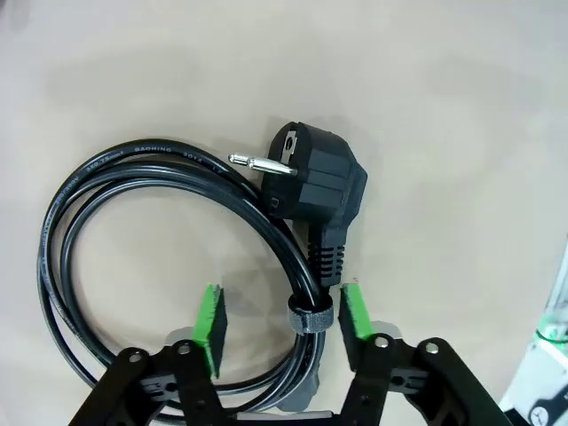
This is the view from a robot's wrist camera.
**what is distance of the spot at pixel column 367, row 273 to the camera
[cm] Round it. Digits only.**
16

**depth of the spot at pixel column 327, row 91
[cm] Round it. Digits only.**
13

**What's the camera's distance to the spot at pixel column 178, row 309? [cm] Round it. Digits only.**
16

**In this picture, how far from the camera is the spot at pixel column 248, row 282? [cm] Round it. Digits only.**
16

